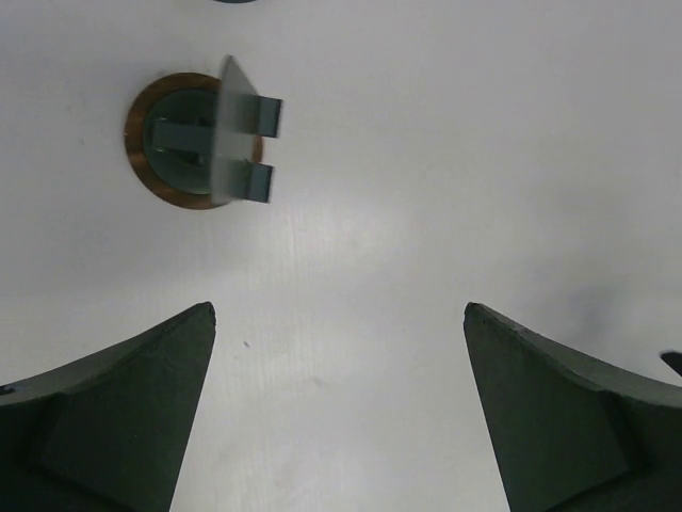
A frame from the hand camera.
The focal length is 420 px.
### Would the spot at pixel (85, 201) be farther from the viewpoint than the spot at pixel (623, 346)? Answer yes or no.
no

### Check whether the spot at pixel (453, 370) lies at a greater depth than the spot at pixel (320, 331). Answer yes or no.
yes

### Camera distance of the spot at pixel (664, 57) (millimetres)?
That's 451 mm.

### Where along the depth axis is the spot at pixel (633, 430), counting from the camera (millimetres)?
Roughly 62 mm.

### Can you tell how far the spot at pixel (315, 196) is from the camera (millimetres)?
That's 336 mm.

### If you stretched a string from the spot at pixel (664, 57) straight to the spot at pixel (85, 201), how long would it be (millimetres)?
About 580 mm apart.

